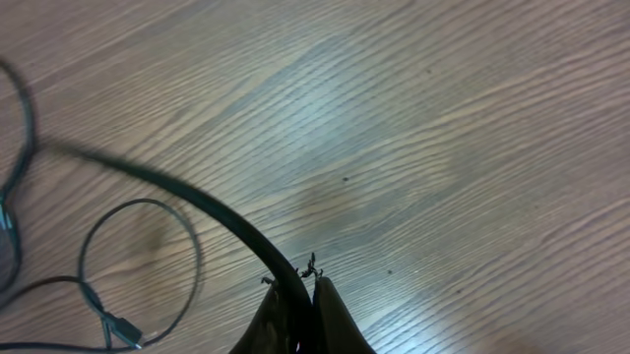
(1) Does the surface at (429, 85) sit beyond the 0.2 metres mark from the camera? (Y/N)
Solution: Y.
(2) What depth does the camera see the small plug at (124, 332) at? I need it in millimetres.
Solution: 341 millimetres.
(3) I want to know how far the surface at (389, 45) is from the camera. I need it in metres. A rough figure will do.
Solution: 0.33 metres.
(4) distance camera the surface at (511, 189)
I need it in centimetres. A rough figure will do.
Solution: 33 centimetres.
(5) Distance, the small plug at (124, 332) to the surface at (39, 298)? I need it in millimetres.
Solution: 98 millimetres.
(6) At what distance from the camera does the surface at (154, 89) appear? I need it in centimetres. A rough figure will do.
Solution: 33 centimetres.
